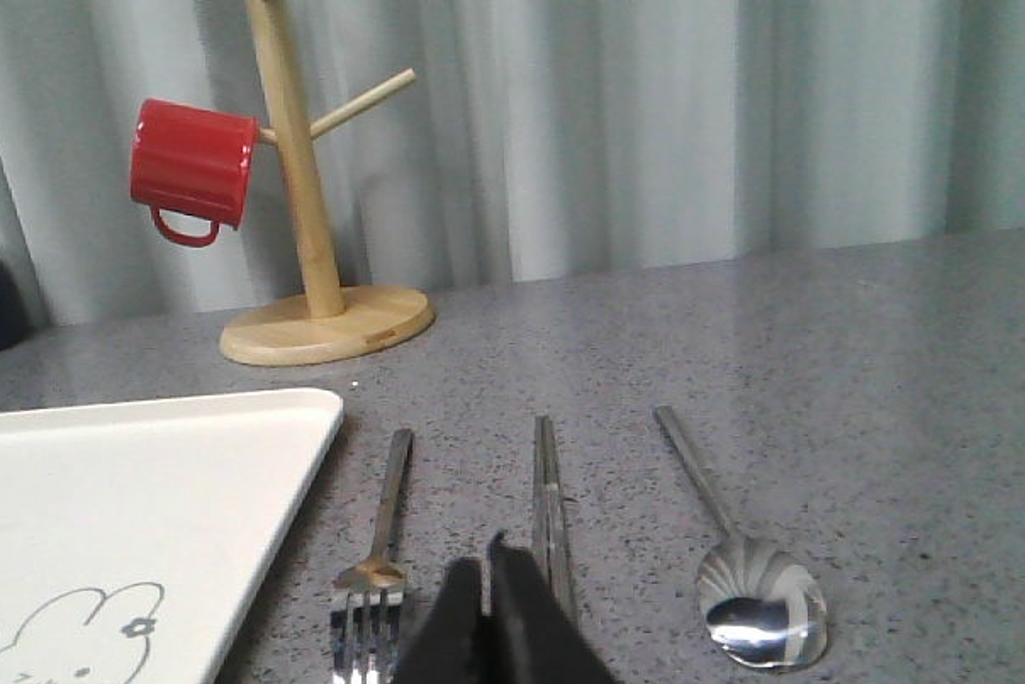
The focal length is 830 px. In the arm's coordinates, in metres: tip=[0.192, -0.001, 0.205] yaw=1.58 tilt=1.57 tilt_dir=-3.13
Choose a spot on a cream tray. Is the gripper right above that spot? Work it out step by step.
Cream tray: at (162, 494)
Going straight down, the gripper lands: below the picture
Offset right in the picture ≈ -0.161 m
Offset up in the picture ≈ 0.242 m
Picture right, in the arm's axes = (cos(yaw), sin(yaw)) = (cos(1.58), sin(1.58)) = (-0.009, 1.000)
Picture up, in the arm's axes = (-sin(yaw), cos(yaw)) = (-1.000, -0.009)
Move = offset right × picture right + offset up × picture up = -0.161 × (-0.009, 1.000) + 0.242 × (-1.000, -0.009) = (-0.241, -0.163) m
Target = tip + move = (0.192, -0.001) + (-0.241, -0.163) = (-0.049, -0.164) m
Length of the move = √((-0.241)² + (-0.163)²) = 0.291 m
Lined up (within 0.02 m)? 0.291 ≥ 0.02, so no
